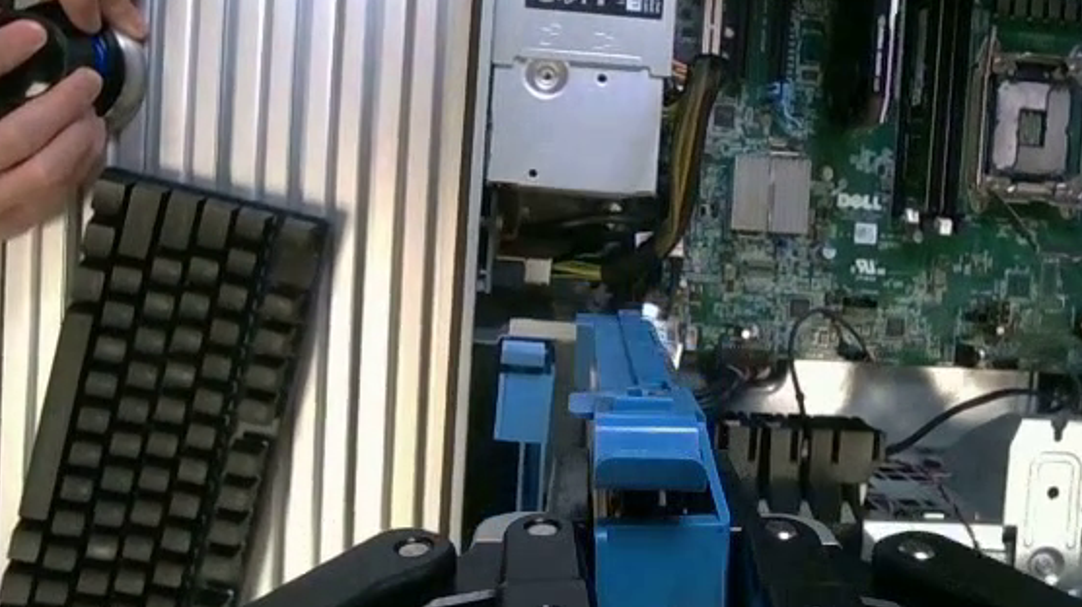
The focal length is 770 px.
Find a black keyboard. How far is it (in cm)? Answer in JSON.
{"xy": [178, 358], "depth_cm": 41.0}
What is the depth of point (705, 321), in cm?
44.0
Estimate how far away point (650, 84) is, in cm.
28.4
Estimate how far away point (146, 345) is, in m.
0.407
